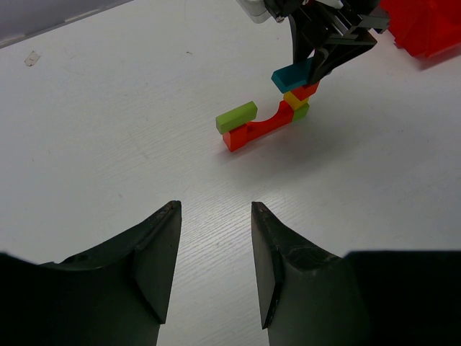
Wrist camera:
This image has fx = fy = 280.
Distance, please: fingertips to the lime-green block seen at <238, 117>.
Approx. 20.3 centimeters.
